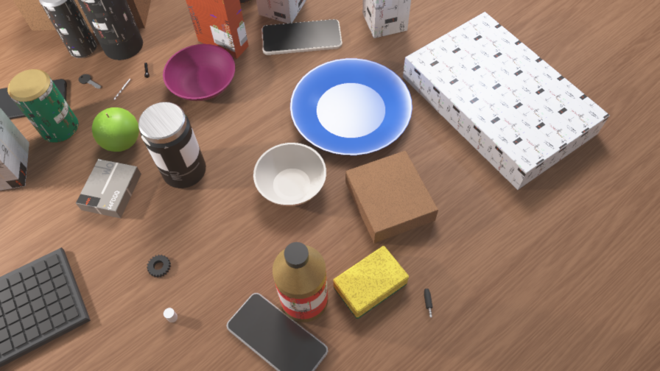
Camera-wise, the sponge at (x=370, y=282) or the plate at (x=350, y=106), which is closer?
Answer:
the sponge
Camera-wise, the bowl at (x=199, y=72) or the point at (x=171, y=177), which is closer?
Answer:
the point at (x=171, y=177)
Camera-wise, the point at (x=302, y=350) or the point at (x=368, y=101), which is closer?
Answer:
the point at (x=302, y=350)
Camera-wise, the gear at (x=155, y=261) or the point at (x=359, y=93), which is closer?
Answer:
the gear at (x=155, y=261)
Camera-wise, the point at (x=235, y=64) or the point at (x=97, y=352), which is closer?
Answer:
the point at (x=97, y=352)
Judging from the image, how far is the gear at (x=155, y=261) from the plate at (x=350, y=106)?
Answer:
16.6 inches
Estimate depth: the point at (x=107, y=51).
Answer:
42.7 inches
Please determine how far apart the point at (x=107, y=51) and the bowl at (x=199, y=72) are.
Answer:
7.1 inches
